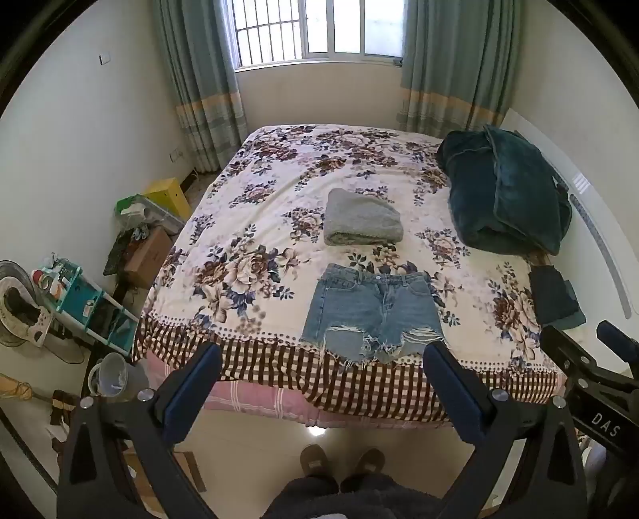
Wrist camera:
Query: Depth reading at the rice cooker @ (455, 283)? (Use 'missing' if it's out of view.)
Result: missing
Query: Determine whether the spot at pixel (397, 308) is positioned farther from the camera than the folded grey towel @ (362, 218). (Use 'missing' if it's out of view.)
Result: No
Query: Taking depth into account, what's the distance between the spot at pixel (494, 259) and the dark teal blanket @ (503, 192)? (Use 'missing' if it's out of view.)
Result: Best guess: 31.5 cm.
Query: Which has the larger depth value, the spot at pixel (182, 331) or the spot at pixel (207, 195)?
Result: the spot at pixel (207, 195)
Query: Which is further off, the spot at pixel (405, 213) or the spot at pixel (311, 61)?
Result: The farther one is the spot at pixel (311, 61).
